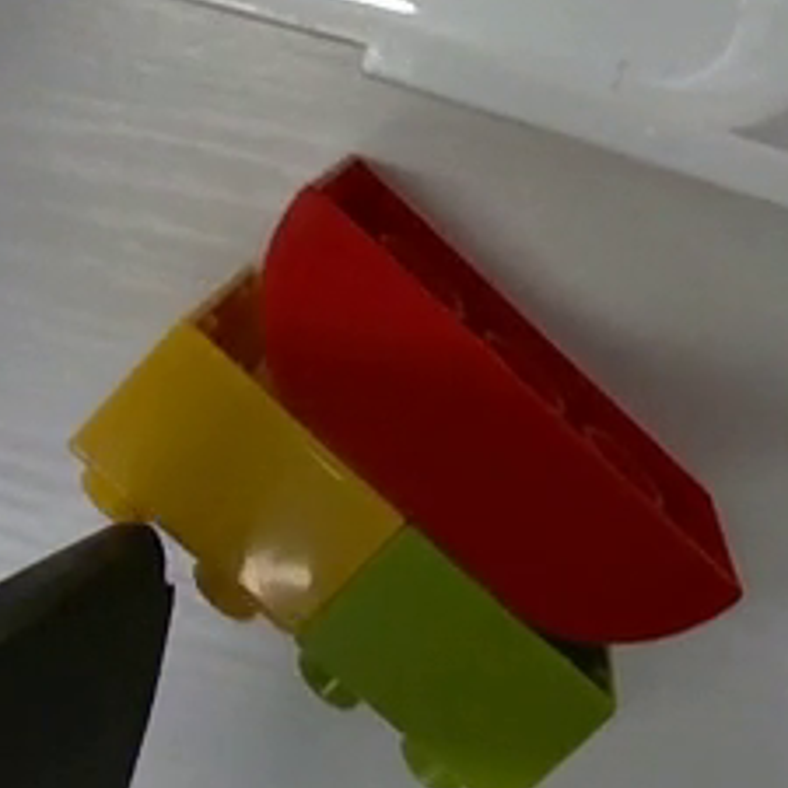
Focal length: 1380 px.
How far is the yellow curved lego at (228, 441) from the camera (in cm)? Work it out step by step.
Real size ≈ 3.1 cm
Opposite edges: (145, 358), (355, 569)
Size in the image = √((355 - 145)² + (569 - 358)²) = 298 px
Distance = focal length · real size / size in the image = 1380 · 3.1 / 298 = 14.4 cm
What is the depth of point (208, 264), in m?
0.167
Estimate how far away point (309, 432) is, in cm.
14.2
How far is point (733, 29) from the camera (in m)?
0.157
